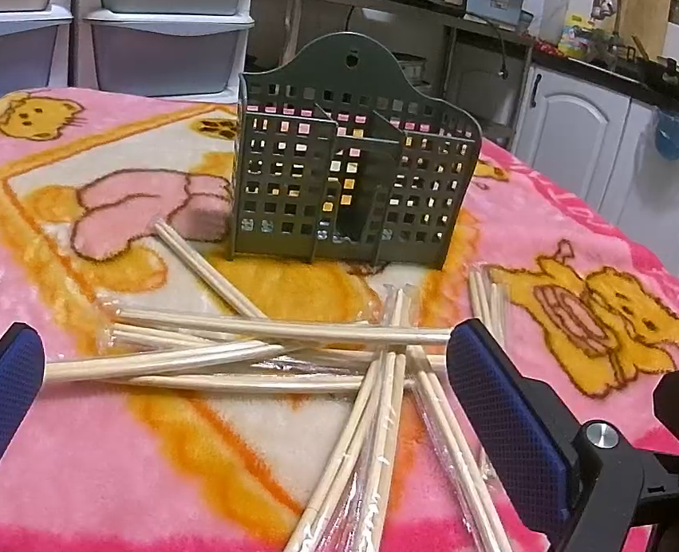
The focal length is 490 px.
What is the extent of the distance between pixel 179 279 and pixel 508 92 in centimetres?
176.4

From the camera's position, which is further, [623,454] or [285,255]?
[285,255]

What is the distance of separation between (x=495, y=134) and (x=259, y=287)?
5.203 ft

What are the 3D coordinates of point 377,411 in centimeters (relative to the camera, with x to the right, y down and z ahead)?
(2.0, 6.4, 22.9)

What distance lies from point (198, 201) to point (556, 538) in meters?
0.392

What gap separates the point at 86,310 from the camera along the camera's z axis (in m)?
0.260

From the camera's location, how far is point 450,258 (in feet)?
1.350

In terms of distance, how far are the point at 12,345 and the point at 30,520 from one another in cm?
11.3

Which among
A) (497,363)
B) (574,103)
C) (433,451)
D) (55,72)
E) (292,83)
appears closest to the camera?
(497,363)

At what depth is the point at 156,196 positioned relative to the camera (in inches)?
15.67

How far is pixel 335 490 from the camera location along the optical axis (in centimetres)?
19.4

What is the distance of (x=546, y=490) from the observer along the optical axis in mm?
74

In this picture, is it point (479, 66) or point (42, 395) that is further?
point (479, 66)

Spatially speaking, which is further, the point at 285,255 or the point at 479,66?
the point at 479,66

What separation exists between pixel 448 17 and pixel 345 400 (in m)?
1.243

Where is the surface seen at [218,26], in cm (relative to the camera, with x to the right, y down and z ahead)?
(-20.5, -44.3, 77.8)

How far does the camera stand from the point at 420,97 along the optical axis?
0.386 m

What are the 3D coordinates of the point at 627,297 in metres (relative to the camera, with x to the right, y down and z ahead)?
(0.278, 0.031, 0.414)

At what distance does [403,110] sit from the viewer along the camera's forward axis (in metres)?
0.388

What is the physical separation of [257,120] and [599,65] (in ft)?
6.629

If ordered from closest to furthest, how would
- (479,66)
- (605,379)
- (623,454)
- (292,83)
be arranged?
(623,454)
(605,379)
(292,83)
(479,66)

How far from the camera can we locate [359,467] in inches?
8.18

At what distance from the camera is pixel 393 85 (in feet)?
1.236
